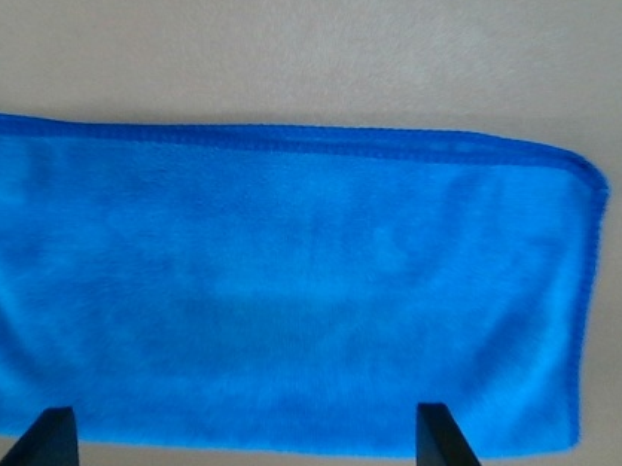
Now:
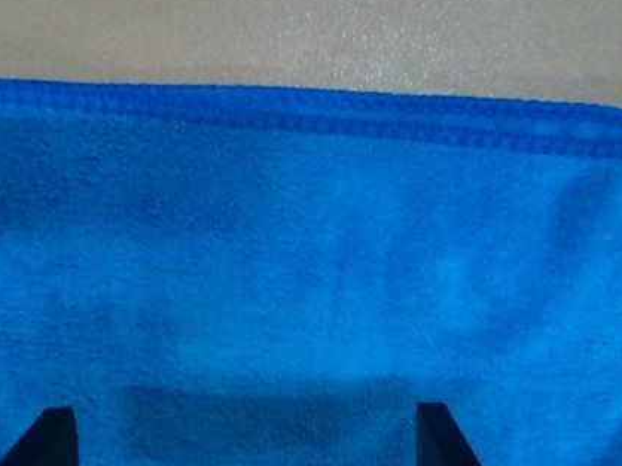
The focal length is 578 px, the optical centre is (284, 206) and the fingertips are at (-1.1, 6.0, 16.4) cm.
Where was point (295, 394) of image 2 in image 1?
[287, 313]
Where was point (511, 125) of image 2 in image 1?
[415, 145]
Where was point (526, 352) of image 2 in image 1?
[430, 285]
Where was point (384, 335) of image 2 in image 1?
[342, 276]
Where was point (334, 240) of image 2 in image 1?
[309, 217]
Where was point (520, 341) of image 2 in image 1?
[425, 278]
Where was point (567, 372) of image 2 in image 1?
[457, 298]
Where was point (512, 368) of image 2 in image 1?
[422, 295]
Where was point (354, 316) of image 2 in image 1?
[323, 264]
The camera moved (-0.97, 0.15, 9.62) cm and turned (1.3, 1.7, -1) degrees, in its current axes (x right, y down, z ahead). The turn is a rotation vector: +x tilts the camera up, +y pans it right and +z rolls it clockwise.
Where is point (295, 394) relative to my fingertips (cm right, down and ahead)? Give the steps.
Same point in image 1: (287, 313)
Lens distortion: small
With the camera's turn undone = (287, 313) rotated by (-1.3, -1.7, 1) degrees = (268, 327)
Disparity in y = 327 - 394 = -67 px
Pixels from centre = 327 - 206 = 121 px
Depth = (focal length × move down - pixels from centre × move ahead) / disparity = (578 × 0.15 - 121 × 9.62) / (-67) = (86.7 - 1164.02) / (-67) = -1077.32 / (-67) = 16.1 cm
Right of the camera = (x - centre x) × depth / focal length = (295 - 284) × 16.1 / 578 = 0.3 cm
Down from the camera = (y - centre y) × depth / focal length = (394 - 206) × 16.1 / 578 = 5.2 cm
From the fingertips = (right, down, depth) - fingertips = (0.3, 5.2, 16.1) - (-1.1, 6.0, 16.4) = (1.4, -0.8, -0.3) cm
Between the fingers? yes
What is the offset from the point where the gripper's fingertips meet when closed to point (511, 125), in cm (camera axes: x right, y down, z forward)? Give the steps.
Same point in image 1: (415, 145)
Lens distortion: small
With the camera's turn undone = (415, 145) rotated by (-1.3, -1.7, 1) degrees = (398, 161)
Disparity in x = 398 - 511 = -113 px
Pixels from centre = 398 - 284 = 114 px
Depth = (focal length × move right - pixels from centre × move ahead) / disparity = (578 × (-0.97) - 114 × 9.62) / (-113) = (-560.66 - 1096.68) / (-113) = -1657.34 / (-113) = 14.7 cm
Right of the camera = (x - centre x) × depth / focal length = (511 - 284) × 14.7 / 578 = 5.8 cm
Down from the camera = (y - centre y) × depth / focal length = (125 - 206) × 14.7 / 578 = -2.1 cm
From the fingertips = (right, down, depth) - fingertips = (5.8, -2.1, 14.7) - (-1.1, 6.0, 16.4) = (6.9, -8.1, -1.7) cm
Between the fingers? no
